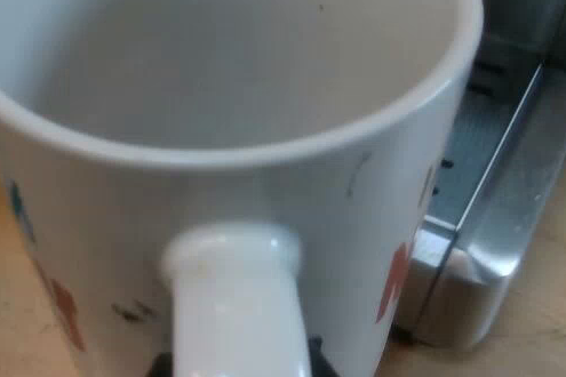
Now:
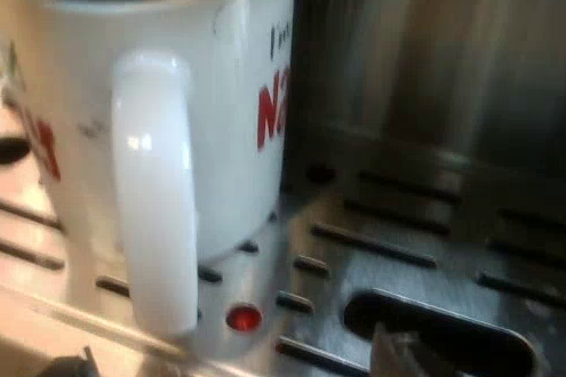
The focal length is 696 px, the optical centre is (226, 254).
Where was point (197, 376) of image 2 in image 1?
hidden
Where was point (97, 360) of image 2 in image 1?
hidden
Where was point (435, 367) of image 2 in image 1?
on the gripper
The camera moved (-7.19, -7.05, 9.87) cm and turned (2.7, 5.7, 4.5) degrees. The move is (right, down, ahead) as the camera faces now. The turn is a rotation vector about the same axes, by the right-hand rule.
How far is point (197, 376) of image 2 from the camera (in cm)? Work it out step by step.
Match in image 1: hidden, so can't triangulate
Depth by eye ~ 20.2 cm
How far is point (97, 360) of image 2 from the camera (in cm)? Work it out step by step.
Match in image 1: hidden, so can't triangulate
Depth by eye ~ 20.7 cm
